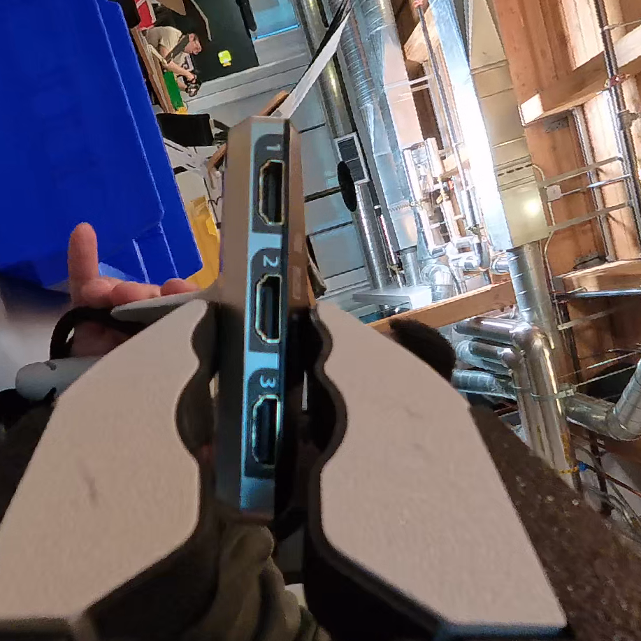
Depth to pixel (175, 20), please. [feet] 13.8 feet.
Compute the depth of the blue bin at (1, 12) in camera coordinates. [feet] 1.0 feet.
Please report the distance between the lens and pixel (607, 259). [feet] 14.6 feet.
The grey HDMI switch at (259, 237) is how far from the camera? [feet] 0.4 feet.
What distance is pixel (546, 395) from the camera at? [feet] 12.5 feet.
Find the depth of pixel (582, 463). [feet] 14.2 feet.
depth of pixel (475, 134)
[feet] 13.0 feet.
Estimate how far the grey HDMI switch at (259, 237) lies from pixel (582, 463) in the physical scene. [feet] 15.6 feet.
